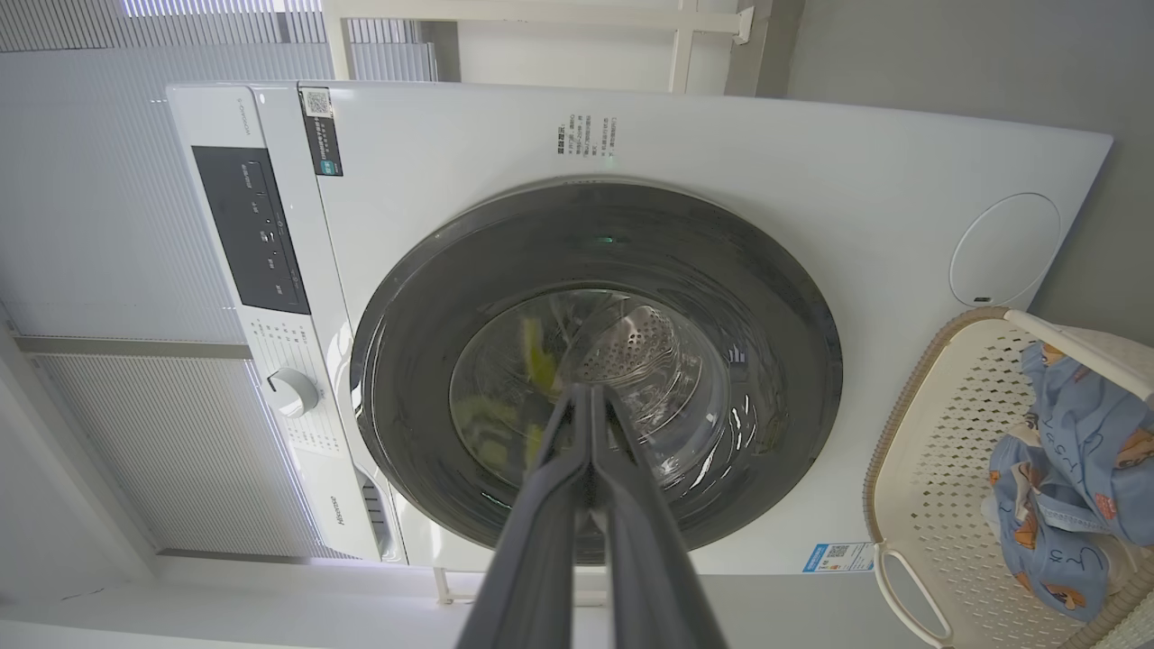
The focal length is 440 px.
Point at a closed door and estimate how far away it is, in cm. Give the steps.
Pixel: (775, 298)
Edge pixels: (348, 363), (841, 363)
Span in pixels = 841 - 348 = 493 px
Actual span ≈ 44.8 cm
Depth = focal length × actual span / span in pixels = 440 × 44.8 / 493 = 40.0 cm
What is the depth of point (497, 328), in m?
0.432
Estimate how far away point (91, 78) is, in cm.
121.0
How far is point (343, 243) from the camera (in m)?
0.396
